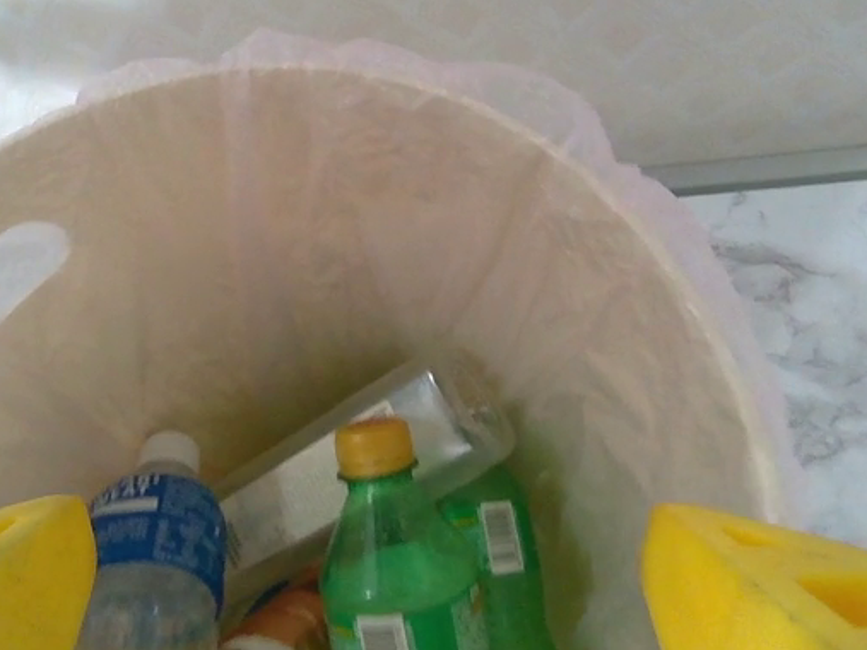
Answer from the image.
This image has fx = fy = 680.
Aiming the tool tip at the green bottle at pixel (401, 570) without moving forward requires 0.01 m right and 0.13 m down.
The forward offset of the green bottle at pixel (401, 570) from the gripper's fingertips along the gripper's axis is 0.11 m.
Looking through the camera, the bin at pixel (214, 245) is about 0.27 m away.
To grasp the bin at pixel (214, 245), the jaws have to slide left.
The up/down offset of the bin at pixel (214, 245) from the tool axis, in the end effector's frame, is 0.03 m down.
